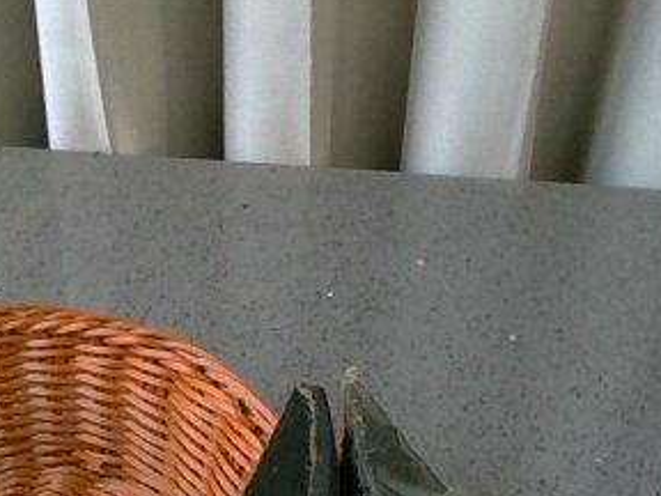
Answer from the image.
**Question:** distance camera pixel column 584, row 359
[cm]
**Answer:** Its depth is about 50.0 centimetres.

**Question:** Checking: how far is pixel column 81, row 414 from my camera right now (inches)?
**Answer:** I'd say 15.2 inches.

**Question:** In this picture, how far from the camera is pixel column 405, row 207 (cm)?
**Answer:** I'd estimate 61.7 centimetres.

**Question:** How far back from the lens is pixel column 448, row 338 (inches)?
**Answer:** Approximately 19.9 inches.

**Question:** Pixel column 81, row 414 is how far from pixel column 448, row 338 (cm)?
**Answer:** Around 20.9 centimetres.

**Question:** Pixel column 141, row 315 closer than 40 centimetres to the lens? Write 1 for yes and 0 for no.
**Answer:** 0

